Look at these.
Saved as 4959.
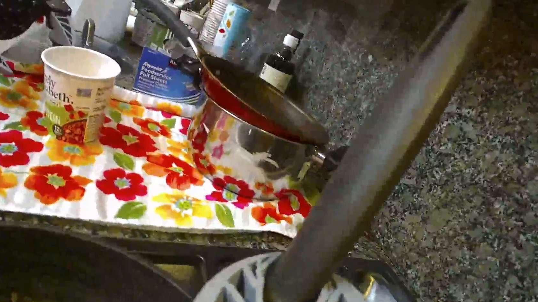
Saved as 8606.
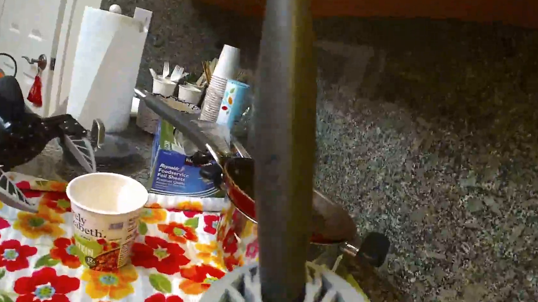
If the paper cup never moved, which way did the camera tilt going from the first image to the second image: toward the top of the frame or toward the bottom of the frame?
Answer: toward the top of the frame
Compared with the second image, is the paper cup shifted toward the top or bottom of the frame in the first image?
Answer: top
